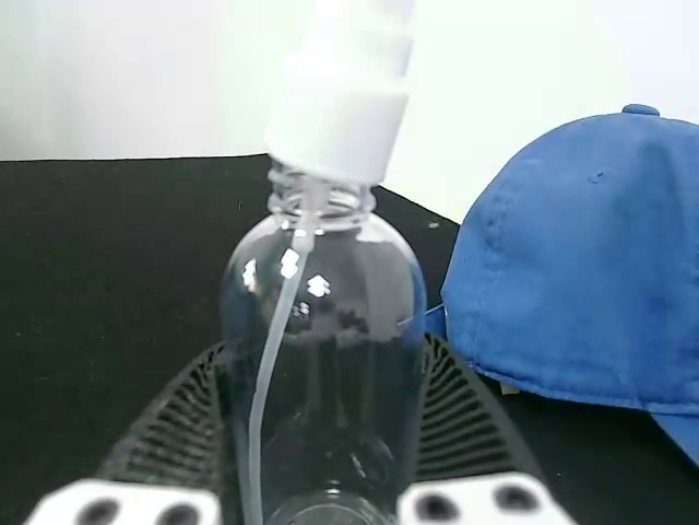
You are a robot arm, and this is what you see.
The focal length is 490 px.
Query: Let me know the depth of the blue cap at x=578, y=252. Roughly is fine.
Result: 20 cm
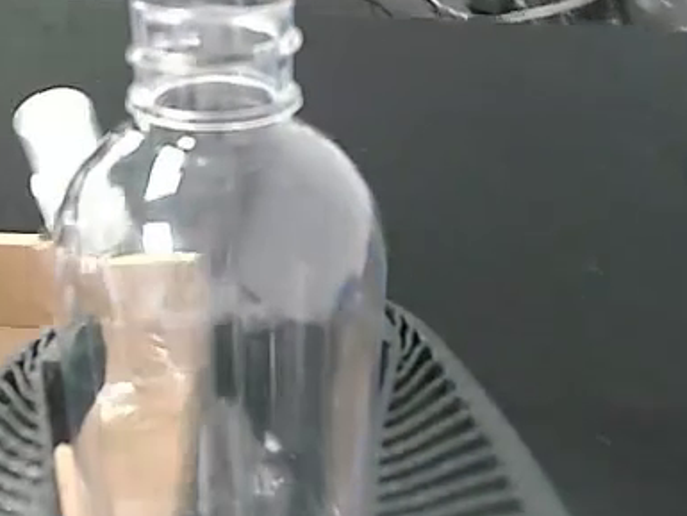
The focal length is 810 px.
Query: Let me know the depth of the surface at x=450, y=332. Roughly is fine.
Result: 32 cm
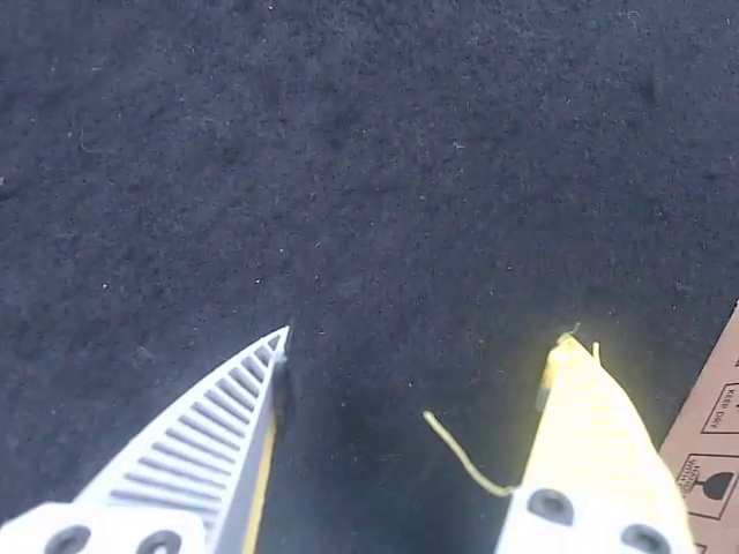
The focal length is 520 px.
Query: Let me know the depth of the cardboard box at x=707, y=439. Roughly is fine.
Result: 18 cm
